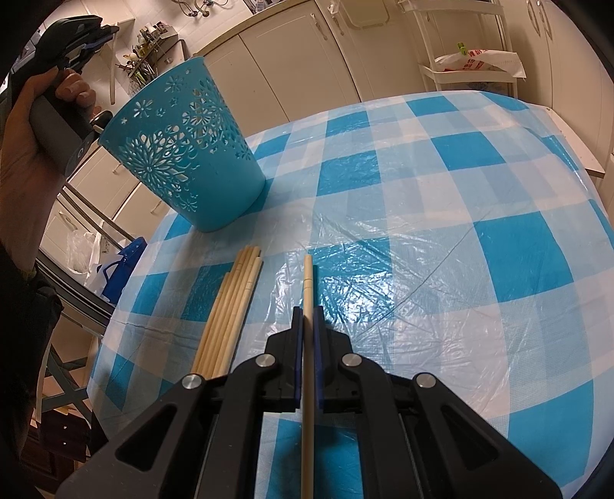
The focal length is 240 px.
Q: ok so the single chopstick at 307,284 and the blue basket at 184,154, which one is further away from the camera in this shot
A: The blue basket.
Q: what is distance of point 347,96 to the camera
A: 887mm.
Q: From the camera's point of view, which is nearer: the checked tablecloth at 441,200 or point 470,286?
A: Point 470,286.
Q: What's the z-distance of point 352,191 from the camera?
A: 186mm.
